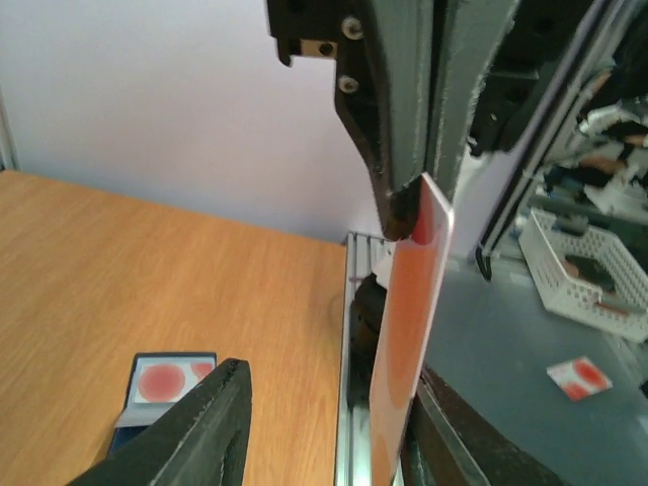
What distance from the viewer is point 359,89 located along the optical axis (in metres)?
0.132

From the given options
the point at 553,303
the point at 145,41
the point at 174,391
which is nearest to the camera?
the point at 174,391

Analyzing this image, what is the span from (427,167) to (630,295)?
94.9 centimetres

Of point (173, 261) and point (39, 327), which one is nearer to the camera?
point (39, 327)

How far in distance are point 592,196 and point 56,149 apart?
146.4 cm

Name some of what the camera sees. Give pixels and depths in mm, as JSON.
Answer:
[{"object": "red credit card", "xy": [410, 334], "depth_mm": 85}]

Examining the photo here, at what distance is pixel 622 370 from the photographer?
678mm

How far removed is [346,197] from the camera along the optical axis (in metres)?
0.798

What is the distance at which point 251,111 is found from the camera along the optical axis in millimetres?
710

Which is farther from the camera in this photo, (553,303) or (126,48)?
(553,303)

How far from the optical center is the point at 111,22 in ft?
2.119

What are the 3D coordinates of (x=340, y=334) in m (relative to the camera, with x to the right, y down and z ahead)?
(0.031, 0.148, 0.619)

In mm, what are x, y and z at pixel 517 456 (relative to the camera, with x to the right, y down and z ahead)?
(28, 31, 55)

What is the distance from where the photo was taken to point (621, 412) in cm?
60.3

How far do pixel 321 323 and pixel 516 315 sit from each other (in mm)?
383

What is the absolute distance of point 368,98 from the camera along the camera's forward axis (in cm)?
13.4

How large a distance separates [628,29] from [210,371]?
0.775 meters

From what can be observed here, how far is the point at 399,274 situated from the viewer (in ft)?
0.323
